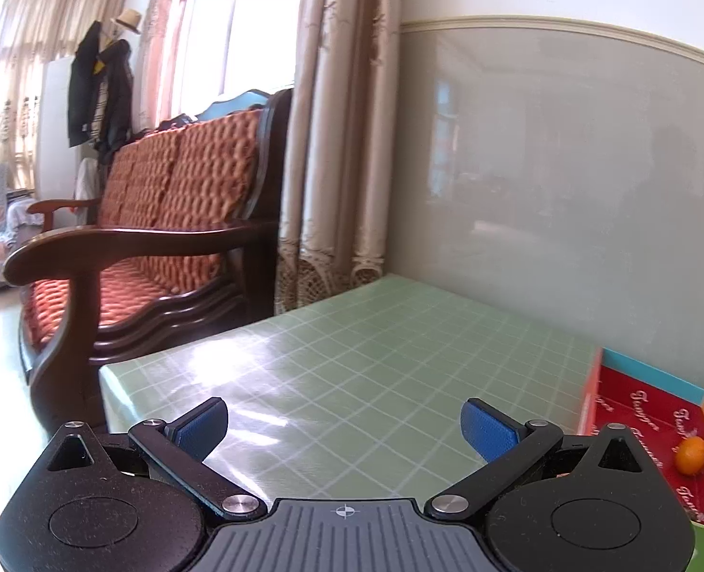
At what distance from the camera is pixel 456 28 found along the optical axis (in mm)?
545

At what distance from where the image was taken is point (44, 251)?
1.276 feet

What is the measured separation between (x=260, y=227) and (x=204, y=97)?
1017mm

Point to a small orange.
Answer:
(692, 455)

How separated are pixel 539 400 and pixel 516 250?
12.64 inches

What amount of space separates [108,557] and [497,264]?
0.643 metres

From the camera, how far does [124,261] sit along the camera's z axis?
1.209m

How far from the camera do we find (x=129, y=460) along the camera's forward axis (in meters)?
0.073

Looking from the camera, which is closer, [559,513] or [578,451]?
[559,513]

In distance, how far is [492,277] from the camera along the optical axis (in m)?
0.608

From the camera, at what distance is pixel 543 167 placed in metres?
0.514

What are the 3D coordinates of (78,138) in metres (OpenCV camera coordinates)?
(-1.628, -0.937, 1.538)

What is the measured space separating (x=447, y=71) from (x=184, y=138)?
0.845 m

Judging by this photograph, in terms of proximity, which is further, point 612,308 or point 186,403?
point 612,308

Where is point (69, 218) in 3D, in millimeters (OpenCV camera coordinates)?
(-1687, -446, 1618)

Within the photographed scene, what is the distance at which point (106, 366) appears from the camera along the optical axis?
29.6 cm

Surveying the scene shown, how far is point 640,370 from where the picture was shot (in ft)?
0.975
